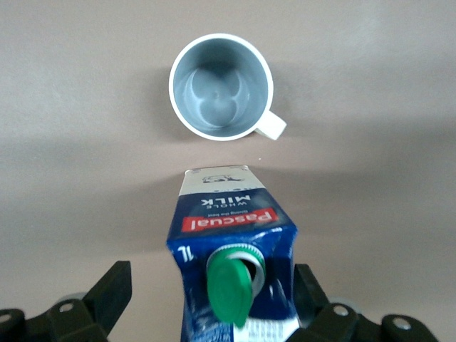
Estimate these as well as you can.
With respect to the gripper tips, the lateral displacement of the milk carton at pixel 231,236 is 1.1 cm right.
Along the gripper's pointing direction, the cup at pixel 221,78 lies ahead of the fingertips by 15.4 cm.
